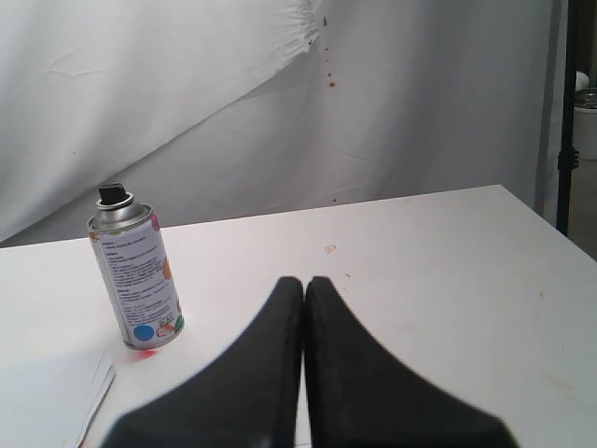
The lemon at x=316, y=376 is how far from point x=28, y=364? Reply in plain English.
There isn't a lemon in this view.
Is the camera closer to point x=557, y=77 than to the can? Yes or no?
no
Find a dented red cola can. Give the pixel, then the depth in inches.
I can't answer that: there isn't a dented red cola can in the photo.
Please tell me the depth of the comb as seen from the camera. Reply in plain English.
No comb in view, so I can't say.
